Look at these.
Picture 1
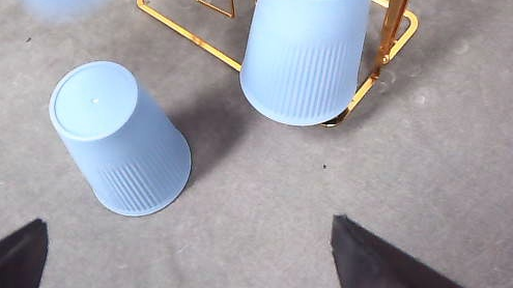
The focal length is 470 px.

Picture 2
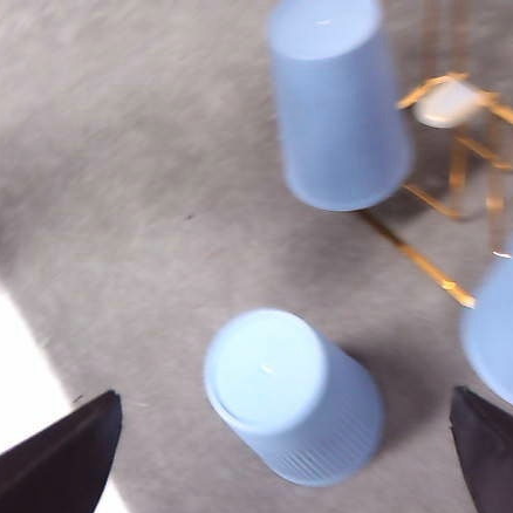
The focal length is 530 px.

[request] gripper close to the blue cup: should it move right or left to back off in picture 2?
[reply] Left.
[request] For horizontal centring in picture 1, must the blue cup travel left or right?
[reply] Right.
